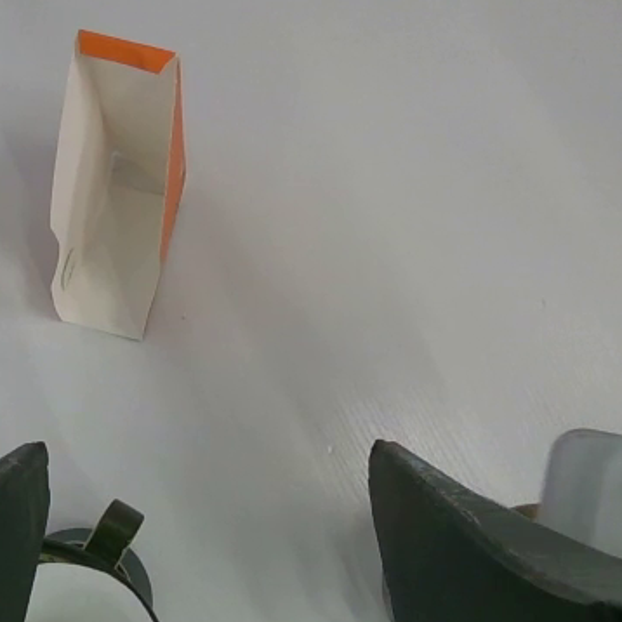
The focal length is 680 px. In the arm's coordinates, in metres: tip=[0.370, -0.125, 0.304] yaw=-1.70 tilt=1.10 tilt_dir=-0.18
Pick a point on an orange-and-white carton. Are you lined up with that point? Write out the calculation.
Orange-and-white carton: at (115, 188)
Spot straight below the gripper: (175, 500)
Offset right in the image ~ -0.041 m
Offset up in the image ~ 0.208 m
Image right, in the arm's axes = (cos(yaw), sin(yaw)) = (cos(-1.70), sin(-1.70)) = (-0.129, -0.992)
Image up, in the arm's axes = (-sin(yaw), cos(yaw)) = (0.992, -0.129)
Move = offset right * image right + offset up * image up = -0.041 * (-0.129, -0.992) + 0.208 * (0.992, -0.129) = (0.212, 0.014) m
Goal = tip + move = (0.370, -0.125) + (0.212, 0.014) = (0.582, -0.111) m
Length of the move = sqrt(0.212**2 + 0.014**2) = 0.212 m
Lined up (within 0.02 m)? 0.212 >= 0.02, so no
